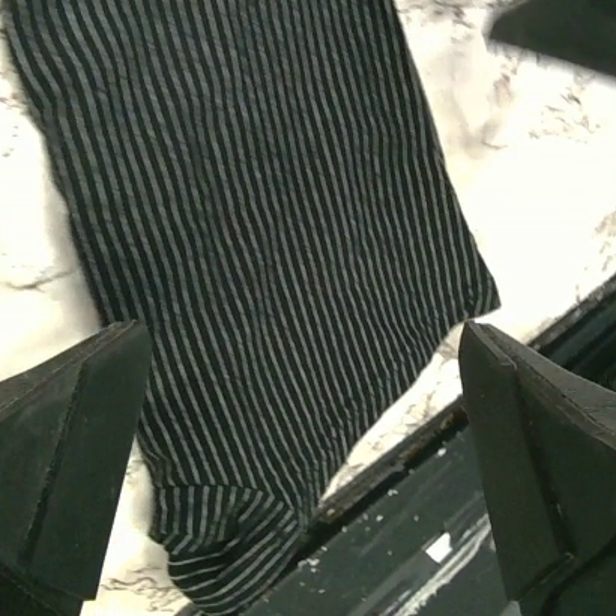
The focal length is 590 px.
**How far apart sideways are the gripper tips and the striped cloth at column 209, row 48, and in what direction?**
3.9 centimetres to the left

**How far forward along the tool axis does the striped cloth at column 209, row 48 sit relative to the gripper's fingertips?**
roughly 12.7 centimetres

